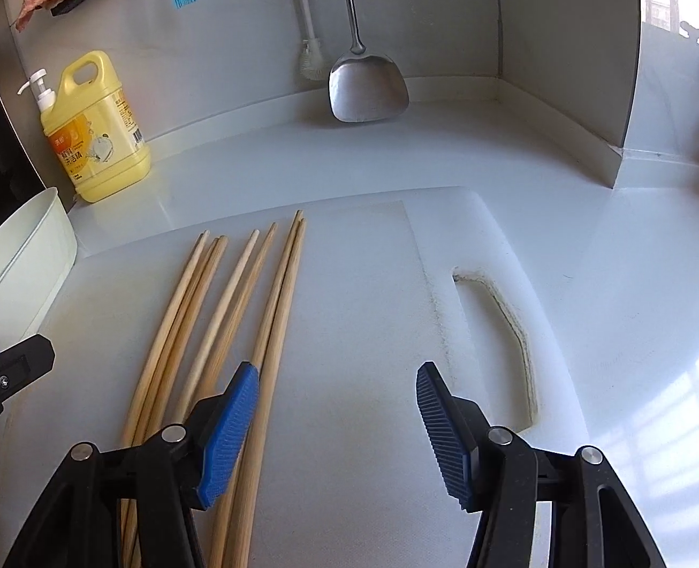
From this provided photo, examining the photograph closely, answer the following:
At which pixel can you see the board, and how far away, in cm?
[368, 358], 15.2 cm

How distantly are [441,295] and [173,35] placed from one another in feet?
1.576

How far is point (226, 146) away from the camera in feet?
1.325

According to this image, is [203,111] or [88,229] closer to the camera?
[88,229]

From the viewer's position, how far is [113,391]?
6.04 inches

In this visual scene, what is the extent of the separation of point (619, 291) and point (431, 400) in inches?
6.85

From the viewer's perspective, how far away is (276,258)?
20.6 centimetres

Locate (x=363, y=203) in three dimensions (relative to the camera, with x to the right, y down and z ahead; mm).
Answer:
(10, -60, 239)

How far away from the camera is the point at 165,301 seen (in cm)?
19.8

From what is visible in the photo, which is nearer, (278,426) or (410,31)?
(278,426)

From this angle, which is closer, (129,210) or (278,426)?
(278,426)

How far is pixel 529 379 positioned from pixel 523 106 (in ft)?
1.310

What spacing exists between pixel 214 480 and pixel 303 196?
0.241 meters

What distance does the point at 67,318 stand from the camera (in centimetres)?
20.5

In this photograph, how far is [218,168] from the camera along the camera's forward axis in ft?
1.154

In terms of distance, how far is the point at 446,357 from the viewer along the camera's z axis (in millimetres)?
148

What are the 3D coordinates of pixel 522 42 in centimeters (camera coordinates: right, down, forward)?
(24.1, -33.5, 31.6)

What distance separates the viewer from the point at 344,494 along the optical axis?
11.1cm
